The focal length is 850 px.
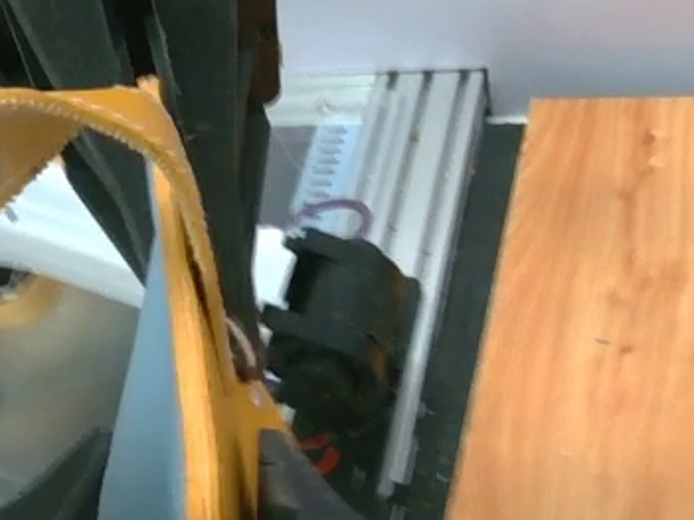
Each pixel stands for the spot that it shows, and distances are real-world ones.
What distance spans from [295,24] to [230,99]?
583 millimetres

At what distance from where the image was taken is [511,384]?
564 millimetres

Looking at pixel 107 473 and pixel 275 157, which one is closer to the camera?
pixel 107 473

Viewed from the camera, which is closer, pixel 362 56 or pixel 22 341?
pixel 22 341

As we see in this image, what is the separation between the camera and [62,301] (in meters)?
0.688

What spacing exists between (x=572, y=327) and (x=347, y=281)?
0.614 feet

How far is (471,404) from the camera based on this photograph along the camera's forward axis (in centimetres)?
56.2

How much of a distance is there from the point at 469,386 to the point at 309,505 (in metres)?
0.490

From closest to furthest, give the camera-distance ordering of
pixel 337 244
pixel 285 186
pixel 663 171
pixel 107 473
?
pixel 107 473
pixel 337 244
pixel 663 171
pixel 285 186

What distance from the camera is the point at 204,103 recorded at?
0.558 feet

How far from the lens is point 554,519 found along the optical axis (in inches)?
19.99

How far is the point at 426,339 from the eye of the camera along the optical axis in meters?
0.603

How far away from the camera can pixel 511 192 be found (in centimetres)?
67.3

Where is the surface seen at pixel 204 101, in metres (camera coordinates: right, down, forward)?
(-0.029, -0.031, 0.170)

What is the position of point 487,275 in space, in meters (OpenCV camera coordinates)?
(0.098, 0.012, 0.631)

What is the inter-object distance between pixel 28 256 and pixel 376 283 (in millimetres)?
190

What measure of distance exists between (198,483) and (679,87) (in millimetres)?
675

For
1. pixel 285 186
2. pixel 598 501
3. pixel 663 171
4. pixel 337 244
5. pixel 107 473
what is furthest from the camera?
pixel 285 186

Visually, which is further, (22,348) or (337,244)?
(22,348)

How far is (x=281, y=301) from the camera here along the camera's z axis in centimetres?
46.0

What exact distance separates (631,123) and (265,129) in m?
0.498

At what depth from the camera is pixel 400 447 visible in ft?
1.814

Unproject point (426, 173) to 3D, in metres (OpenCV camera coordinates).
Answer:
(0.059, -0.066, 0.685)
